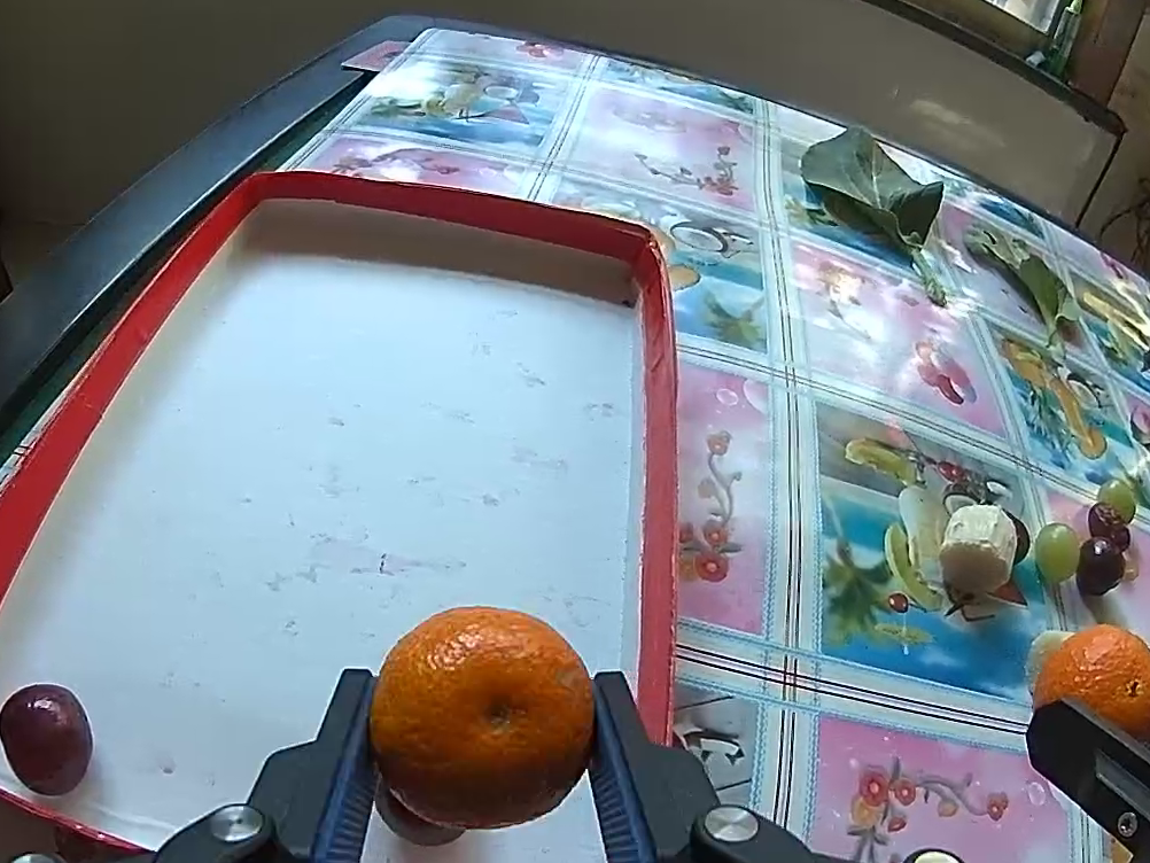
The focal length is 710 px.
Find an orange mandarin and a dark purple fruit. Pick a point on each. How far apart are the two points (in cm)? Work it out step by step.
Orange mandarin: at (481, 715), depth: about 9.8 cm
Dark purple fruit: at (44, 739), depth: about 15.1 cm
Difference in the image plane: about 11.8 cm
Depth difference = 15.1 - 9.8 = 5.3 cm
Total distance = sqrt(difference in the image plane^2 + depth difference^2) = sqrt(11.8^2 + 5.3^2) = 12.9 cm
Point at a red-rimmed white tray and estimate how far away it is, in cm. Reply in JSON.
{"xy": [659, 373], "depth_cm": 25.6}
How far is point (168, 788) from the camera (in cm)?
16.9
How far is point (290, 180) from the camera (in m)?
0.314
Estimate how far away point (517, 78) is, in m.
0.469
